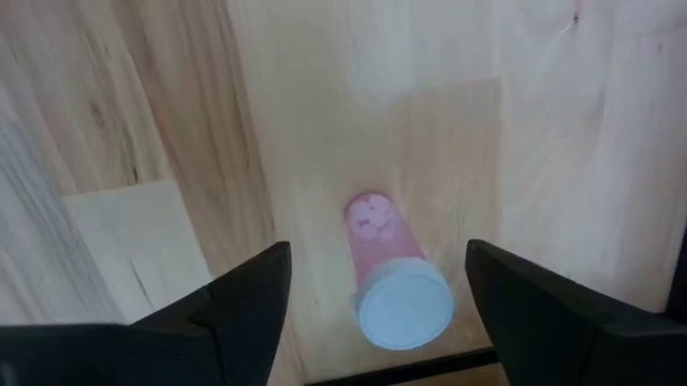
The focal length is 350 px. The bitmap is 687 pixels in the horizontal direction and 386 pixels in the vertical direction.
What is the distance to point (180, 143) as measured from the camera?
0.13 meters

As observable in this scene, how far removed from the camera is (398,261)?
87mm

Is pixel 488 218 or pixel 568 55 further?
pixel 488 218

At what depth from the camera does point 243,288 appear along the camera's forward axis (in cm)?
7.3

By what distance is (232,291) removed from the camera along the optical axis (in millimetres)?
71

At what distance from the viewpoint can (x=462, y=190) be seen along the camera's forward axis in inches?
5.87

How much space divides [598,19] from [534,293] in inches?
4.59

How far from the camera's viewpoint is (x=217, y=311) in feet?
0.21

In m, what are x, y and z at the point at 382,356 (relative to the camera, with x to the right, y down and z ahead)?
(0.019, 0.084, 0.180)

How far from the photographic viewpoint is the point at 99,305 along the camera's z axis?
0.15 meters

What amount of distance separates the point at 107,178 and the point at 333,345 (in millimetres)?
125

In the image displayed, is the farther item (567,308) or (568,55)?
(568,55)

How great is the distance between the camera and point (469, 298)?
171mm

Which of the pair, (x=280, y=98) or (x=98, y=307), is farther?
(x=98, y=307)

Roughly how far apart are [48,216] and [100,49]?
0.227ft

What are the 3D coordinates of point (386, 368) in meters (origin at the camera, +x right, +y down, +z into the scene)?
(0.021, 0.091, 0.183)

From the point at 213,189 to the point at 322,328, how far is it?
0.09 meters
